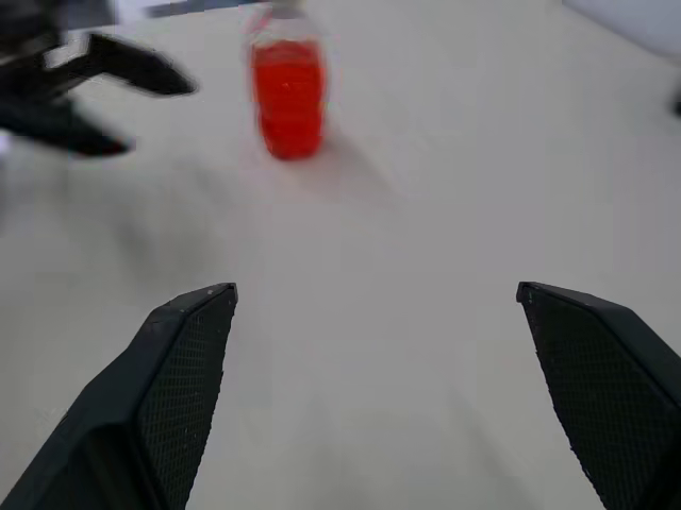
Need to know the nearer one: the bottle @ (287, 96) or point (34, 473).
Point (34, 473).
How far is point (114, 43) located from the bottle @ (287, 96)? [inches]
5.1 in.
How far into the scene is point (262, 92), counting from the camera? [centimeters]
35.1 cm.
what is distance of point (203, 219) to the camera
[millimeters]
349 mm.
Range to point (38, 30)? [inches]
8.7 in.
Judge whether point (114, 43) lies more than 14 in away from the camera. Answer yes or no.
No.
